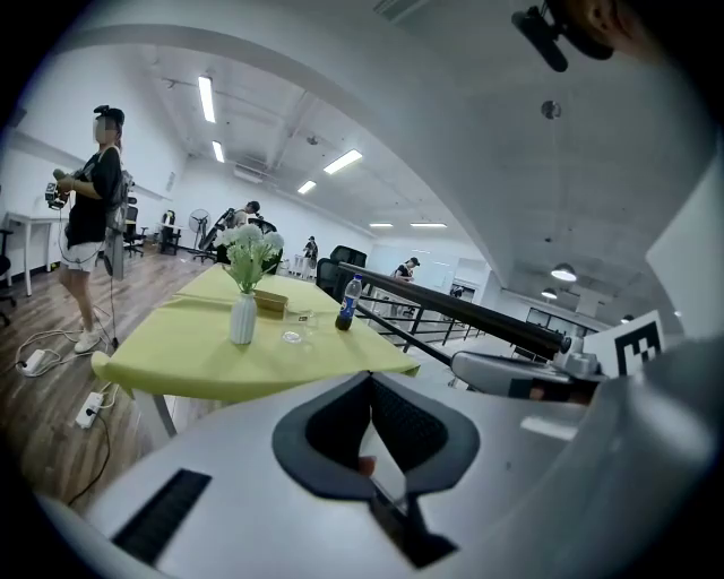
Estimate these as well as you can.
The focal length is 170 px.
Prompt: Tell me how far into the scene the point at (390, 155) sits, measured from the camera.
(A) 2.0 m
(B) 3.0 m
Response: (B) 3.0 m

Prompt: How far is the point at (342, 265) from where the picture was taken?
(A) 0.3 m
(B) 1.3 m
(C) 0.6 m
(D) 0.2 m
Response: (B) 1.3 m

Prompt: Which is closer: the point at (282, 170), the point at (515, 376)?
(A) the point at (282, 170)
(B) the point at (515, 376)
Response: (B) the point at (515, 376)

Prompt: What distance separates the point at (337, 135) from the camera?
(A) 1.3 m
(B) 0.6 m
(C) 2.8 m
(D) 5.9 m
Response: (C) 2.8 m

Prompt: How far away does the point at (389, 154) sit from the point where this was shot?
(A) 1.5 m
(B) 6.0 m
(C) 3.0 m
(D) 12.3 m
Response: (C) 3.0 m

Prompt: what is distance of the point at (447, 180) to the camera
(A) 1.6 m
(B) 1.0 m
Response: (A) 1.6 m

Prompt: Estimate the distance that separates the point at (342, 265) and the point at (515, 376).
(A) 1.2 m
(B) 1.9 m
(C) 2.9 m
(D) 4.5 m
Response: (A) 1.2 m

